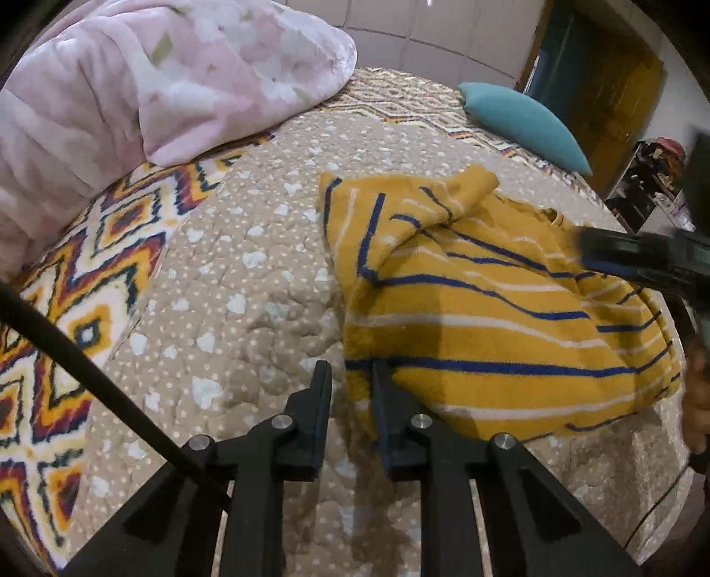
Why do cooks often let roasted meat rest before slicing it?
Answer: Resting helps the meat keep more of its juices when it is cut.
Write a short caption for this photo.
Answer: Gripper near striped cloth on bed
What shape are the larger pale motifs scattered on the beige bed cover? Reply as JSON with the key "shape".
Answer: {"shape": "heart"}
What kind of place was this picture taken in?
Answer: It was taken indoors in what looks like a bedroom.
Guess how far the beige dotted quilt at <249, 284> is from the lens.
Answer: 16.3 centimeters or so.
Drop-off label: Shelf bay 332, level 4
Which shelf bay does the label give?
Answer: Bay 332
